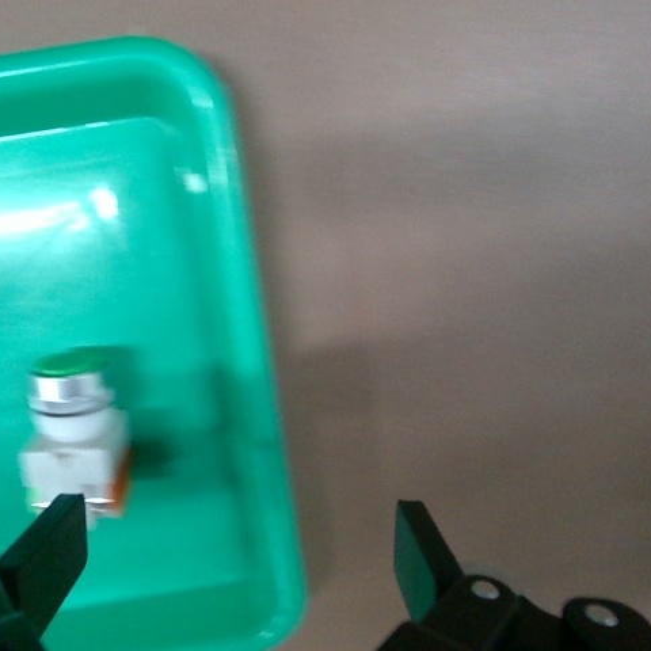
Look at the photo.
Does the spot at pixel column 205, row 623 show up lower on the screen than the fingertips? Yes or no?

yes

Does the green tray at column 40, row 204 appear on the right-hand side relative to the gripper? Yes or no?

no

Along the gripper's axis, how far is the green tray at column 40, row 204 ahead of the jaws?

4.6 cm

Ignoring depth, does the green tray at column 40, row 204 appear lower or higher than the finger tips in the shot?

higher

